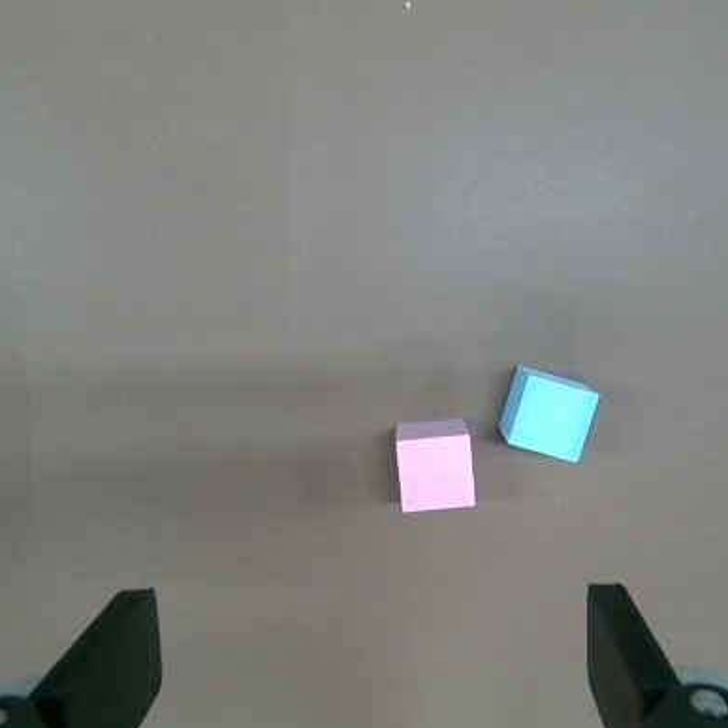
Input: From the camera's view, to catch the blue block at x=550, y=412 before it topples sideways into the pink block at x=433, y=465, put the support on its left or right side?
Output: Left
Input: Turn this picture upside down. Is the blue block at x=550, y=412 then on the left or right of the pink block at x=433, y=465?
Output: Left
